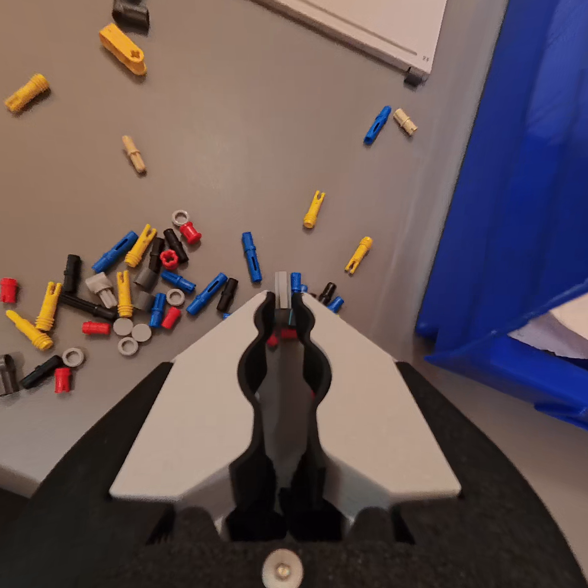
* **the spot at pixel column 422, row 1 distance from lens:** 231 mm
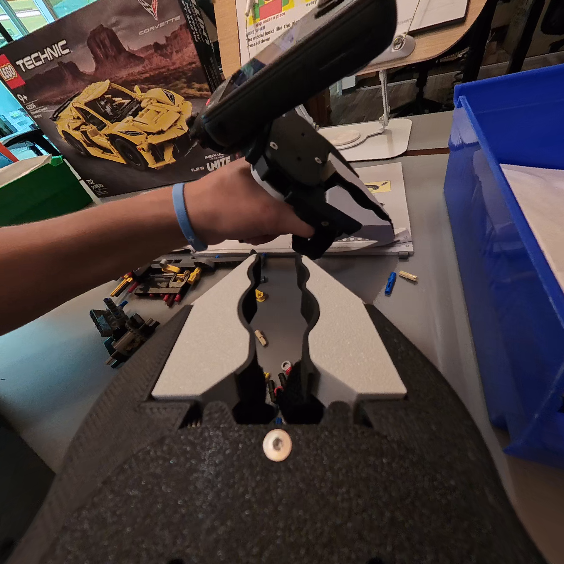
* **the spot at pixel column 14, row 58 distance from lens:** 398 mm
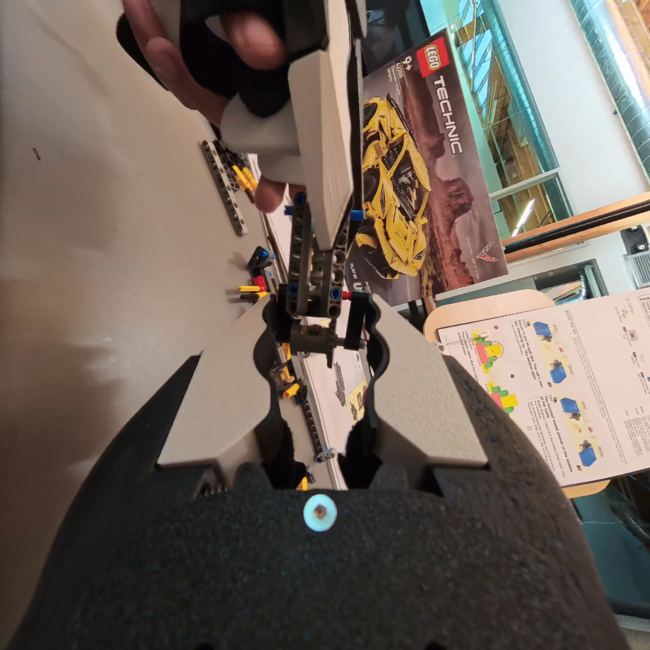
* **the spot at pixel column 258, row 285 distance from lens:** 261 mm
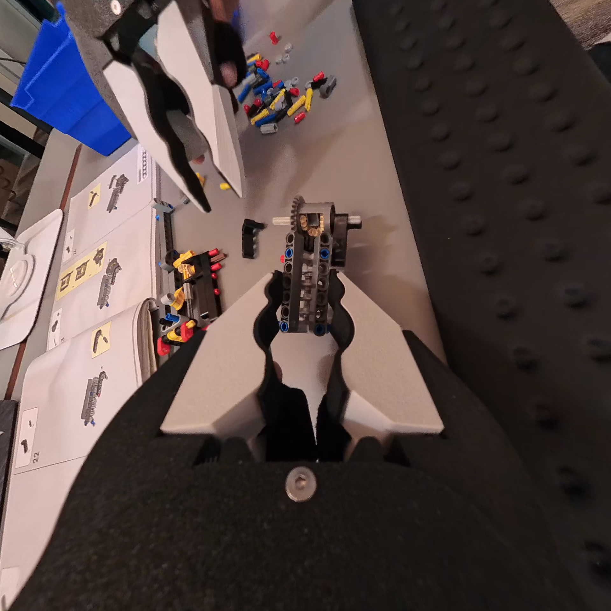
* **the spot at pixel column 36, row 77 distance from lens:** 296 mm
